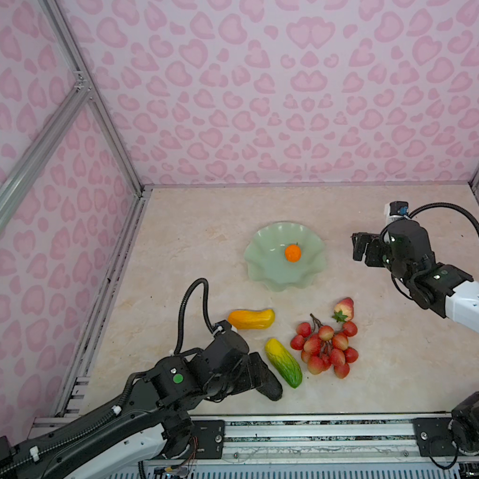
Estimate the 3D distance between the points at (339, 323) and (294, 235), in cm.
28.3
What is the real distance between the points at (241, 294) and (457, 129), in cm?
83.0
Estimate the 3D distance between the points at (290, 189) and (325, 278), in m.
0.367
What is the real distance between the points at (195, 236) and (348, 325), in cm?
53.1
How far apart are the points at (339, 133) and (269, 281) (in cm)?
50.8
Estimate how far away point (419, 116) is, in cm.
106.9
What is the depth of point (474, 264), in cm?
103.5
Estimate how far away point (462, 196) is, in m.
1.219
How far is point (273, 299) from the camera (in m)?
0.959
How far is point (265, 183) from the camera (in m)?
1.261
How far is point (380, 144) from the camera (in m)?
1.151
